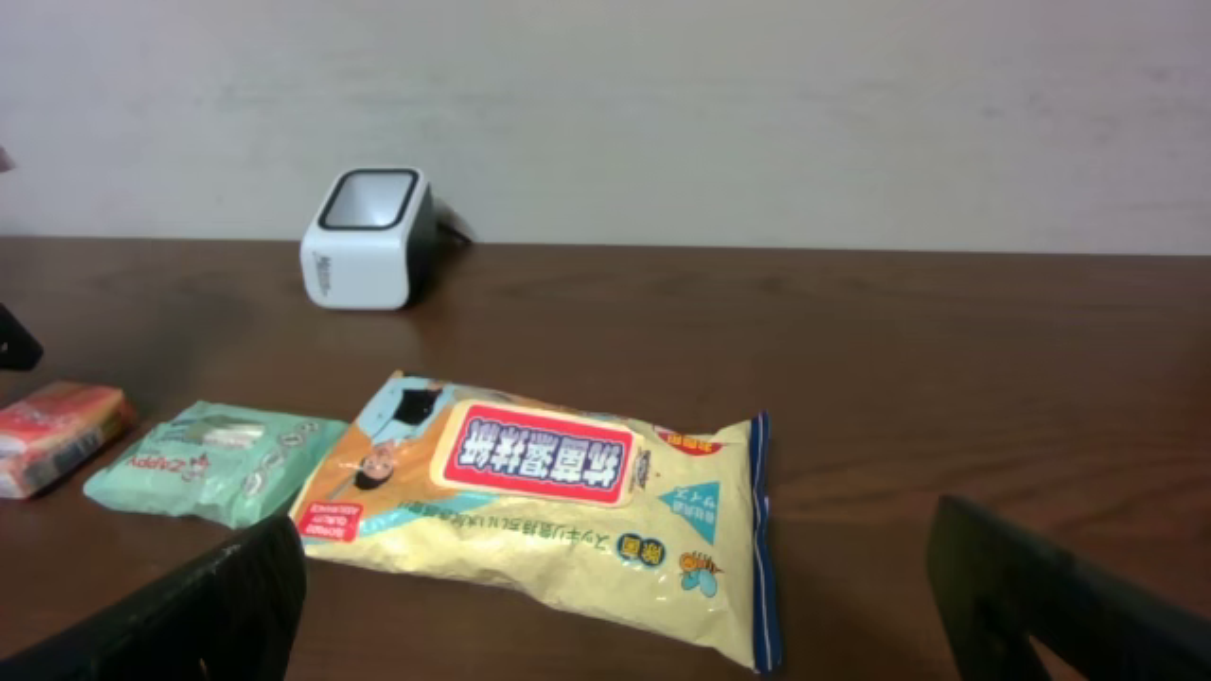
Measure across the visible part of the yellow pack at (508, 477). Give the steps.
True size: about 19.8 cm
Edge pixels: (346, 436), (766, 543)
Size in pixels = sqrt((766 - 346)^2 + (543 - 436)^2) = 433 px
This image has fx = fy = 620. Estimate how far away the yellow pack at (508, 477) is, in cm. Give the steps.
Depth = focal length * true size / size in pixels = 620 * 19.8 / 433 = 28.4 cm
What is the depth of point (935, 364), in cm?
41.4
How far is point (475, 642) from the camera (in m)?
0.254
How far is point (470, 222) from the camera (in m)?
0.604
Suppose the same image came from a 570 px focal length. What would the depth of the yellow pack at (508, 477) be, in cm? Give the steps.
Depth = focal length * true size / size in pixels = 570 * 19.8 / 433 = 26.1 cm
